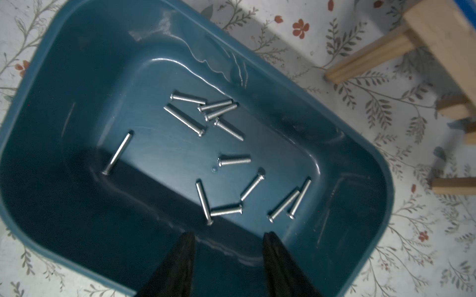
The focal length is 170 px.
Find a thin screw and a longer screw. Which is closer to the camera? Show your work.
Thin screw: at (281, 206), depth ≈ 18.3 cm
Longer screw: at (214, 114), depth ≈ 16.2 cm
Compare the depths: 16.2 < 18.3
Answer: longer screw
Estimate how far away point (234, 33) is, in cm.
16.3
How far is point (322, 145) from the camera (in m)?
0.16
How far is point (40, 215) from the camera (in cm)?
10.7
